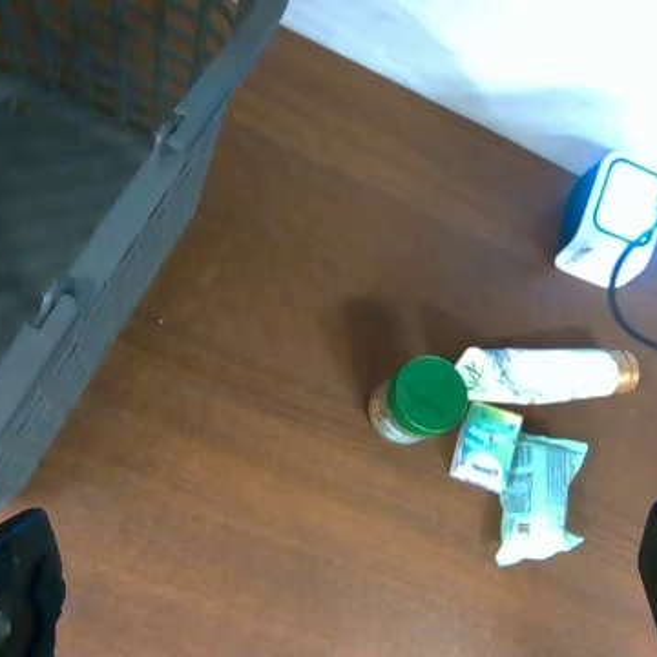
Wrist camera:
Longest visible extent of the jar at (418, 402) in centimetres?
About 9.2 cm
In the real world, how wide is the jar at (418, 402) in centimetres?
About 5.9 cm
